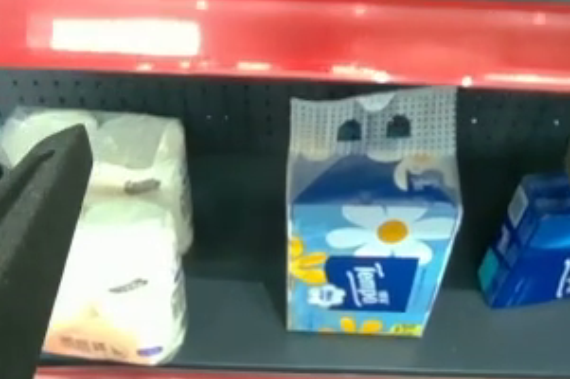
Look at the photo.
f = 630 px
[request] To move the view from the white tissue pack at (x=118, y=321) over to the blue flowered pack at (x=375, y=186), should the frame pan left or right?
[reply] right
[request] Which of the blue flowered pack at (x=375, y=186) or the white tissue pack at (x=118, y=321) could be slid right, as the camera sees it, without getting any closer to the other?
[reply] the blue flowered pack
